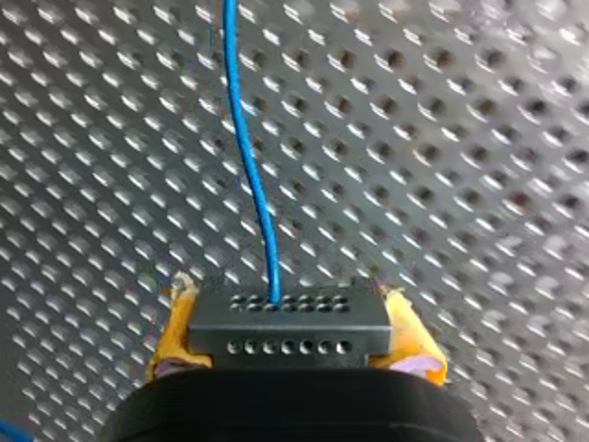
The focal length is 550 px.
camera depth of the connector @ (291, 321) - 4 in.
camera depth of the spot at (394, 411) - 3 in.
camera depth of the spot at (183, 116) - 10 in.
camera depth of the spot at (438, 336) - 11 in.
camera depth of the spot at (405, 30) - 9 in.
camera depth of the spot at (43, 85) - 11 in.
